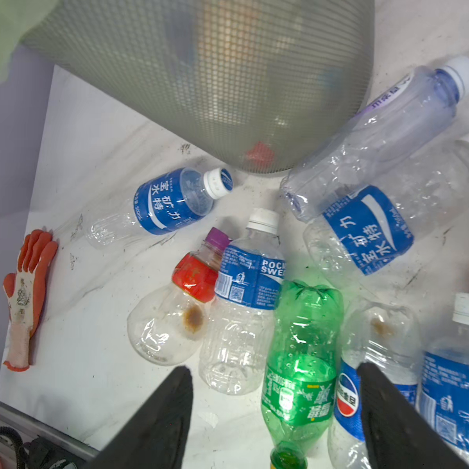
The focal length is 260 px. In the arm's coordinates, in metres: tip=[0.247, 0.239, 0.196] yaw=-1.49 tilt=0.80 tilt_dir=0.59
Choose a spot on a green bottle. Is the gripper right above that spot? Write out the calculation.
Green bottle: pixel (301, 345)
Going straight down, the gripper lands at: (344, 326)
Gap right in the picture ≈ -0.034 m
Gap up in the picture ≈ -0.015 m
Picture right, in the arm's axes = (cos(yaw), sin(yaw)) = (cos(-1.49), sin(-1.49)) = (0.081, -0.997)
Picture up, in the arm's axes = (-sin(yaw), cos(yaw)) = (0.997, 0.081)
Move = gap right × picture right + gap up × picture up = -0.034 × (0.081, -0.997) + (-0.015) × (0.997, 0.081) = (-0.018, 0.033) m
New position = tip + move = (0.247, 0.239) + (-0.018, 0.033) = (0.229, 0.272) m
Distance to move = √((-0.018)² + 0.033²) = 0.038 m
Lined up (within 0.02 m)? 0.038 ≥ 0.02, so no
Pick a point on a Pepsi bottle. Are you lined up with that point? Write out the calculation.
Pepsi bottle: pixel (348, 396)
Going straight down, the gripper lands at: (344, 326)
Gap right in the picture ≈ 0.001 m
Gap up in the picture ≈ -0.045 m
Picture right, in the arm's axes = (cos(yaw), sin(yaw)) = (cos(-1.49), sin(-1.49)) = (0.081, -0.997)
Picture up, in the arm's axes = (-sin(yaw), cos(yaw)) = (0.997, 0.081)
Move = gap right × picture right + gap up × picture up = 0.001 × (0.081, -0.997) + (-0.045) × (0.997, 0.081) = (-0.045, -0.005) m
New position = tip + move = (0.247, 0.239) + (-0.045, -0.005) = (0.202, 0.234) m
Distance to move = √((-0.045)² + (-0.005)²) = 0.045 m
Lined up (within 0.02 m)? 0.045 ≥ 0.02, so no
